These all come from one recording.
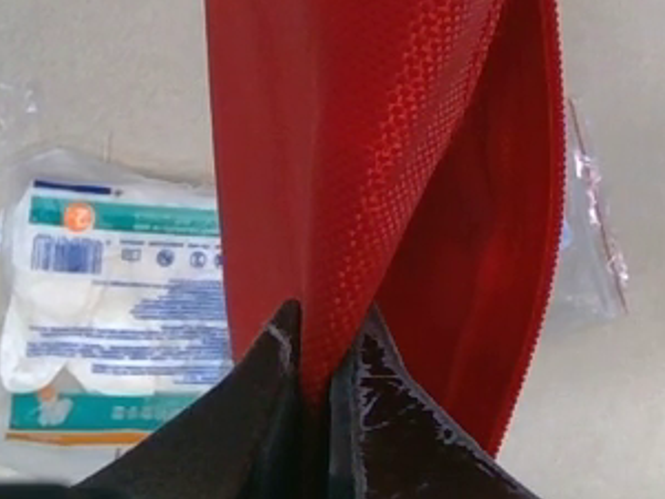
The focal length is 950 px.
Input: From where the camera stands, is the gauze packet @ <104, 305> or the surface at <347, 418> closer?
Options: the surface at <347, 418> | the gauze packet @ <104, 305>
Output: the surface at <347, 418>
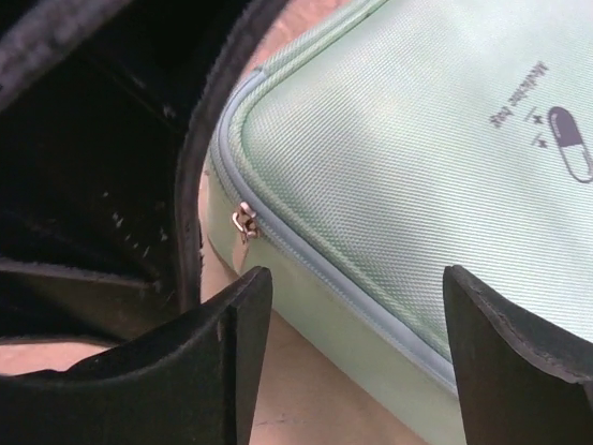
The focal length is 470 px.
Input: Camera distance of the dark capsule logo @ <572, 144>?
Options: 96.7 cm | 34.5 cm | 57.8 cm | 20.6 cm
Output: 20.6 cm
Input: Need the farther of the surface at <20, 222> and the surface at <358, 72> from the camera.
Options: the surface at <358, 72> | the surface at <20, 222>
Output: the surface at <358, 72>
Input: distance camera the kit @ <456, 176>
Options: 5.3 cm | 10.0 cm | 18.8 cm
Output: 18.8 cm
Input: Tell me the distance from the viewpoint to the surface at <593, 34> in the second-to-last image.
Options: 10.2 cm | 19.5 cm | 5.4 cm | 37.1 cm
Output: 37.1 cm
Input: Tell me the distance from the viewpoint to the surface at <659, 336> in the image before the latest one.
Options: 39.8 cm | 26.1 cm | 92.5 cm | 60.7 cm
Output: 39.8 cm
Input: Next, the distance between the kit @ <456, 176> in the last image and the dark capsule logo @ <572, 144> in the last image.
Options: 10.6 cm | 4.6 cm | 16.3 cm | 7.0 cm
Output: 7.0 cm
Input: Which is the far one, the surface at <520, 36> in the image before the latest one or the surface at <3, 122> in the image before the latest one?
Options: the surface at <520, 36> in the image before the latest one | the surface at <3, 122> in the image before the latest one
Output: the surface at <3, 122> in the image before the latest one
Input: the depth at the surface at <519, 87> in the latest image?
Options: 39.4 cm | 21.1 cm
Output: 21.1 cm
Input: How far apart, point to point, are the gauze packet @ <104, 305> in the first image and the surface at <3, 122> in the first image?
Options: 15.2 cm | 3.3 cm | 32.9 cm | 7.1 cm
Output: 7.1 cm
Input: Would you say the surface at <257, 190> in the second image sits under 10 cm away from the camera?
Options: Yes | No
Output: No
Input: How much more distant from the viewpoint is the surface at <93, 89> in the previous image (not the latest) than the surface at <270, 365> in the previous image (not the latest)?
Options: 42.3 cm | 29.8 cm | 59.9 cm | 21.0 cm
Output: 21.0 cm
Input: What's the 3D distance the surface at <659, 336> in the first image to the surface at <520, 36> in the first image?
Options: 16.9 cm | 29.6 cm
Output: 29.6 cm
